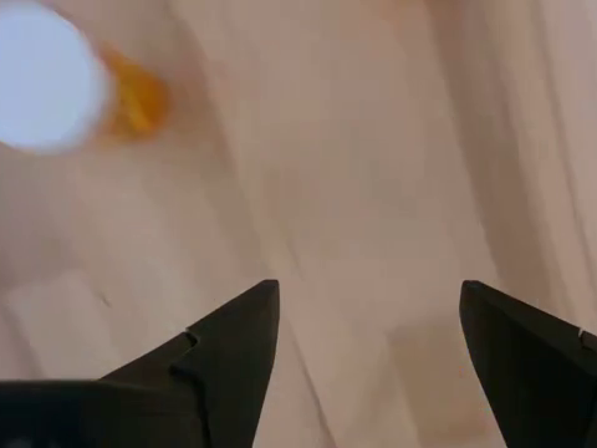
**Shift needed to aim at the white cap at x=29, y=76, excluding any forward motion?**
0.107 m to the left and 0.056 m up should do it.

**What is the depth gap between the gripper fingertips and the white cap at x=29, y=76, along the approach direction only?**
Still 0.038 m.

